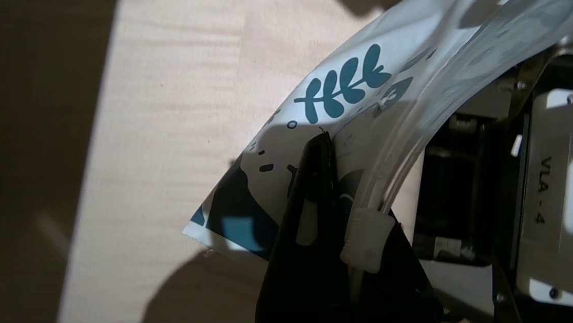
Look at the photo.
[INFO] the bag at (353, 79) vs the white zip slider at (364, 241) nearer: the white zip slider
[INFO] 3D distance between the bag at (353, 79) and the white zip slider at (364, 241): 8 cm
